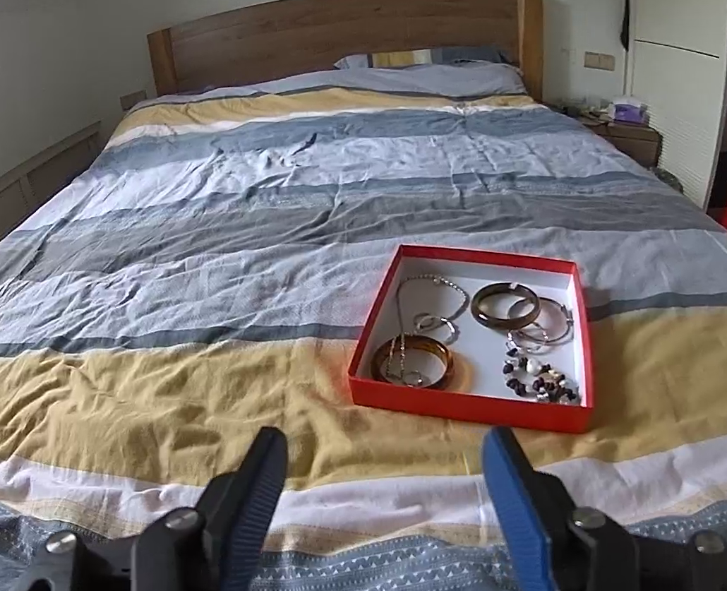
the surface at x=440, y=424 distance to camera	34 centimetres.
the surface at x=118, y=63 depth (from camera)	178 centimetres.
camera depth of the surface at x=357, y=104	144 centimetres.
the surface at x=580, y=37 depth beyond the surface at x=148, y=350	120 centimetres.
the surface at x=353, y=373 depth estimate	37 centimetres.
